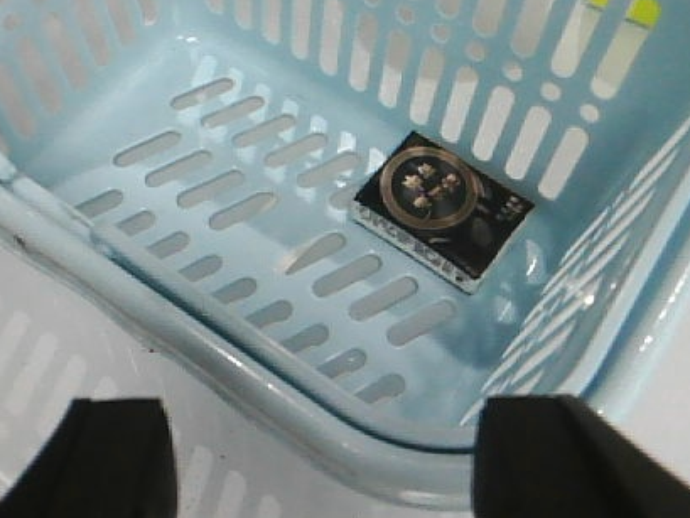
range to the small dark packet at [444, 208]:
41.0 cm.
depth gap the spot at pixel [31, 370] vs the spot at pixel [91, 240]:
17.2 cm.
the spot at pixel [235, 282] distance from lens:
41.1 cm.
the small dark packet at [444, 208] to the spot at pixel [296, 380] dist:
21.8 cm.
the spot at pixel [31, 370]–the spot at pixel [9, 103] distance:
12.9 cm.
the spot at pixel [91, 240] to the spot at pixel [562, 134] dist:
23.5 cm.
the spot at pixel [296, 380]/the spot at pixel [9, 103] closer to camera:
The spot at pixel [296, 380].
distance from camera to the spot at pixel [562, 134]:
38.0 cm.
